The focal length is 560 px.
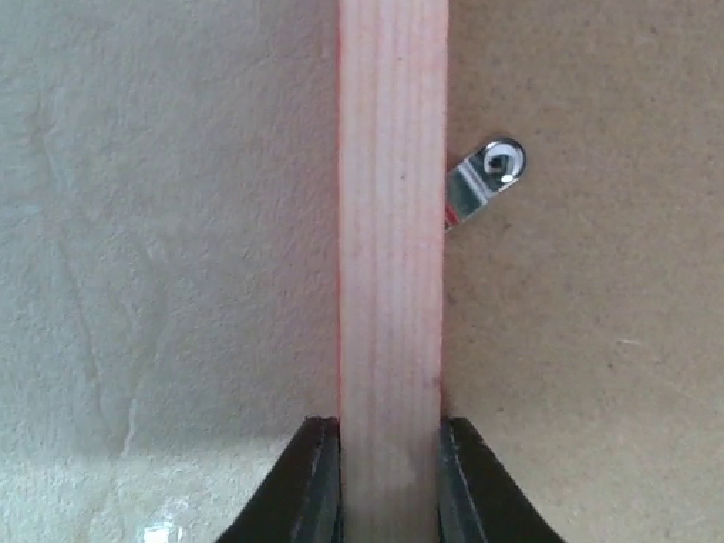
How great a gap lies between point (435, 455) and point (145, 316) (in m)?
0.056

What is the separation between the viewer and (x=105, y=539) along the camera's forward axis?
10.8 centimetres

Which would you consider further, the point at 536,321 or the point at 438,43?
the point at 536,321

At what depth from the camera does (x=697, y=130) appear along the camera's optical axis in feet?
0.333

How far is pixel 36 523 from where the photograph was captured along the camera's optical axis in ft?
0.348

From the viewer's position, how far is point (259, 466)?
0.351 ft

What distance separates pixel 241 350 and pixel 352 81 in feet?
0.169

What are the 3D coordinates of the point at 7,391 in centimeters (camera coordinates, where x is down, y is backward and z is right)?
(2.1, -10.1, -6.3)

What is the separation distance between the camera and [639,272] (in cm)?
10.5

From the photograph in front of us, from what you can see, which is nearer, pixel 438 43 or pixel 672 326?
pixel 438 43

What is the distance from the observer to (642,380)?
0.109 meters

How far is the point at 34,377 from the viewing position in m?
0.101

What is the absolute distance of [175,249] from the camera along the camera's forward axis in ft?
0.325

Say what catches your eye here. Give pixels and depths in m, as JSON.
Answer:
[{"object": "small metal turn clip", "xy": [487, 178], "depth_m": 0.099}, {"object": "backing board", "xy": [636, 337], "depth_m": 0.108}, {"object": "pale wooden rail", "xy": [391, 195], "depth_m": 0.088}]

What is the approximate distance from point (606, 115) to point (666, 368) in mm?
52

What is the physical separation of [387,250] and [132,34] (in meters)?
0.056

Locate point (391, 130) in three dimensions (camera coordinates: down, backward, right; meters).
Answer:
(-0.022, -0.086, 0.005)

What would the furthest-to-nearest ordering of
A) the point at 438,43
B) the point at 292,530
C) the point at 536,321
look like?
the point at 536,321
the point at 438,43
the point at 292,530
